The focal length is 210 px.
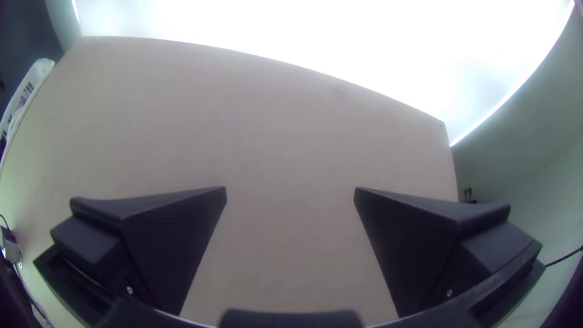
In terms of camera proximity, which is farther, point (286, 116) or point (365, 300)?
point (286, 116)

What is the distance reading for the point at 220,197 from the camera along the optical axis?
3.84 inches

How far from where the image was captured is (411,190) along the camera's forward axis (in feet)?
1.06

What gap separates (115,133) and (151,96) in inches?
3.81

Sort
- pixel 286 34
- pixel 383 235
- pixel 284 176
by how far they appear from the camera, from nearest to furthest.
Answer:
pixel 383 235 → pixel 284 176 → pixel 286 34

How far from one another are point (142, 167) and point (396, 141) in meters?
0.45

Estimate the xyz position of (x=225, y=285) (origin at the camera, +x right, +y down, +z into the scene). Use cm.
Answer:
(-8.3, 18.3, 20.4)

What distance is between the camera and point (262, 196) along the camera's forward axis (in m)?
0.27

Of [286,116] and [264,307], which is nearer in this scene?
[264,307]

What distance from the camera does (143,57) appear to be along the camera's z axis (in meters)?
0.36

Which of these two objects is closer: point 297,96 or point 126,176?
point 126,176

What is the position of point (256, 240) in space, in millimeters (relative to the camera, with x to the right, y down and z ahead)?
(-46, 129, 243)

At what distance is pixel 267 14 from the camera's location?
48.0 centimetres

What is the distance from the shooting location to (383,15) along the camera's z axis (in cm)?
42.5

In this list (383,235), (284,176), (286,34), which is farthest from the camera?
(286,34)

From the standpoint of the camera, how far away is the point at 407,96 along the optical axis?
59.0 centimetres

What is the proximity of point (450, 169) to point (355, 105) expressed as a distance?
0.27m

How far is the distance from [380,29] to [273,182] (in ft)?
1.52

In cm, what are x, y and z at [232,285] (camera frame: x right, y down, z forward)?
(-7.4, 18.3, 20.6)

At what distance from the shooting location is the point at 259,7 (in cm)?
46.8

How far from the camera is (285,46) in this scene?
0.54 metres

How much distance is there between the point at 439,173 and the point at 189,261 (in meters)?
0.46

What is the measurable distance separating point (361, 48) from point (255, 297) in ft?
1.93
